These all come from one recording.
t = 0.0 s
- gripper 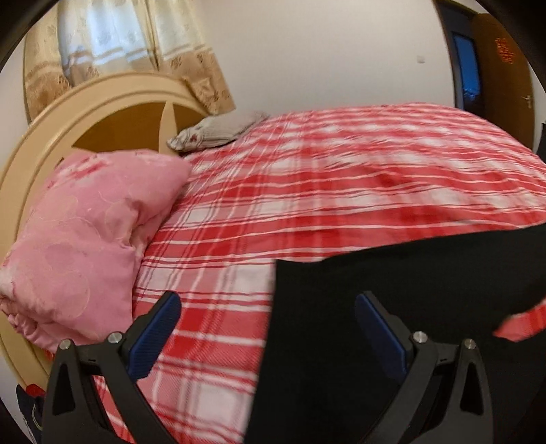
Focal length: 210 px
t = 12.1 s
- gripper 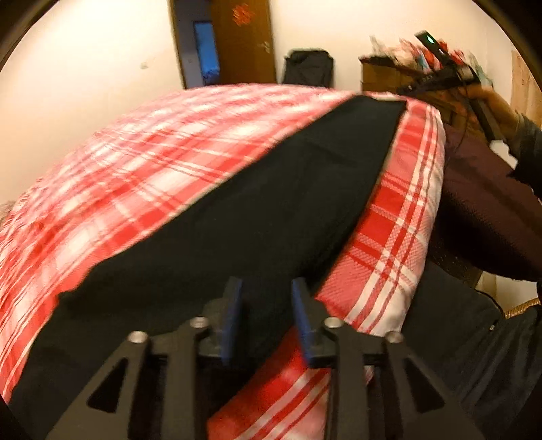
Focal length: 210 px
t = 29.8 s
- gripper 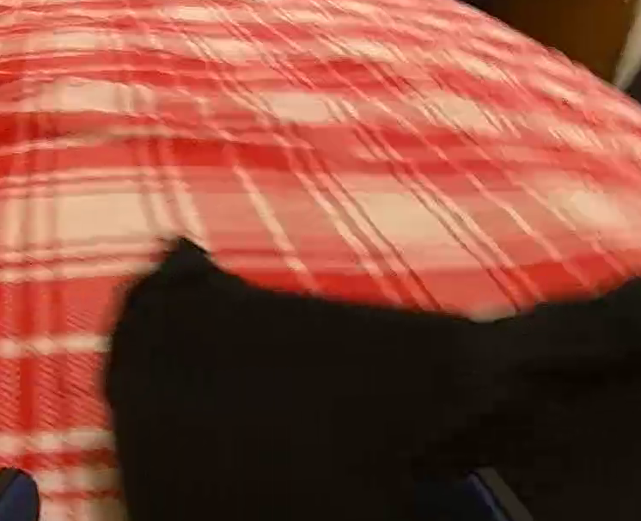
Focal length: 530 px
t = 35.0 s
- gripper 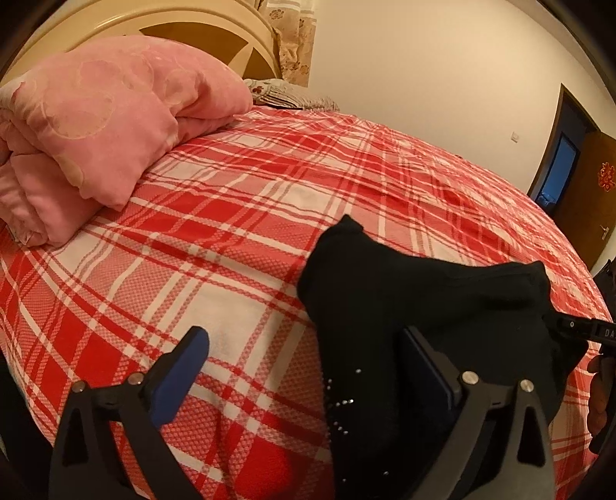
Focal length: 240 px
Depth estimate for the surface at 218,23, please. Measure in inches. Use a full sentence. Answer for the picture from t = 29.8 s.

Looking through the camera, the surface at 218,23 is about 23.0 inches away.

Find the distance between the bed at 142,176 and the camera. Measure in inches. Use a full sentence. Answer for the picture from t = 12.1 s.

Looking through the camera, the bed at 142,176 is about 11.5 inches away.

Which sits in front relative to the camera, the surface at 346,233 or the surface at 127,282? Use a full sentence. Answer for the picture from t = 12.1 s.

From the camera's viewpoint, the closer of the surface at 346,233 and the surface at 127,282 is the surface at 127,282.

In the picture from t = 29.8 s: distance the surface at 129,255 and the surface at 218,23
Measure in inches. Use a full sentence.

The surface at 218,23 lies at a distance from the surface at 129,255 of about 18.6 inches.

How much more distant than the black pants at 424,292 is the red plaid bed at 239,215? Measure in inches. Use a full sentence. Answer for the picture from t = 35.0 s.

Taking the black pants at 424,292 as the reference, the red plaid bed at 239,215 is farther away by 3.1 inches.

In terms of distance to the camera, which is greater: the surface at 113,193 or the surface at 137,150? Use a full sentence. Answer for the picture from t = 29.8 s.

Of the surface at 113,193 and the surface at 137,150, the one with the larger depth is the surface at 137,150.

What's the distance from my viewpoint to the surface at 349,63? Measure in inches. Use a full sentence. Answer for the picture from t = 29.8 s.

Looking through the camera, the surface at 349,63 is about 20.3 inches away.

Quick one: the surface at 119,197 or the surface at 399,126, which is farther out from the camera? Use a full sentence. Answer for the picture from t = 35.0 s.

Of the surface at 399,126 and the surface at 119,197, the one sitting further away is the surface at 399,126.

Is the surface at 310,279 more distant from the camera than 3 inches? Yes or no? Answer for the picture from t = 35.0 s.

Yes.

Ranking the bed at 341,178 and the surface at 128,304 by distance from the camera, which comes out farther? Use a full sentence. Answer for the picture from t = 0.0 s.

Given the bed at 341,178 and the surface at 128,304, the farther one from the lens is the bed at 341,178.

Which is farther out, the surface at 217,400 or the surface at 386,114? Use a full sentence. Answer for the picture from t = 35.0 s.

Comparing how far the surface at 217,400 and the surface at 386,114 are from the camera, the farther is the surface at 386,114.

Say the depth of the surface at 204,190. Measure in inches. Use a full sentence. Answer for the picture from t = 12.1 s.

The surface at 204,190 appears at a camera distance of 9.4 inches.

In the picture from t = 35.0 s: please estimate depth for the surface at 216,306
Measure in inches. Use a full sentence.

The surface at 216,306 appears at a camera distance of 5.0 inches.

